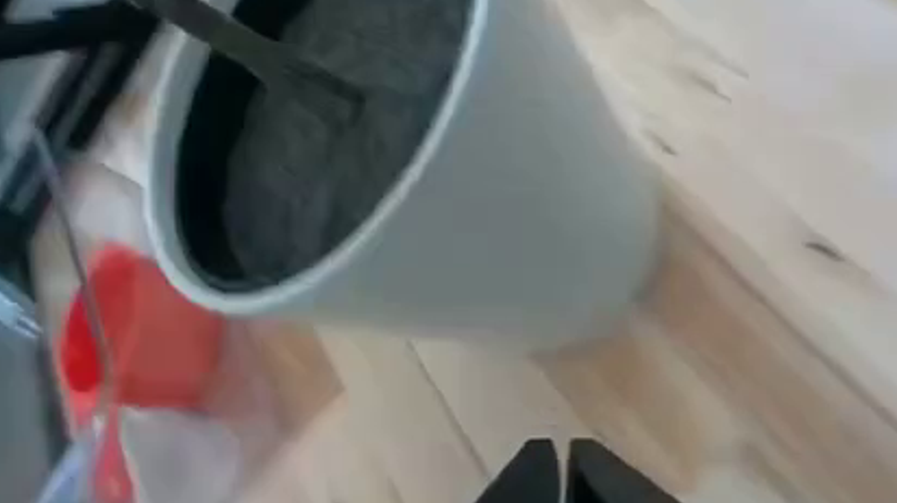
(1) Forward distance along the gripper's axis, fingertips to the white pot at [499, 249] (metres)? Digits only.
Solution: 0.089
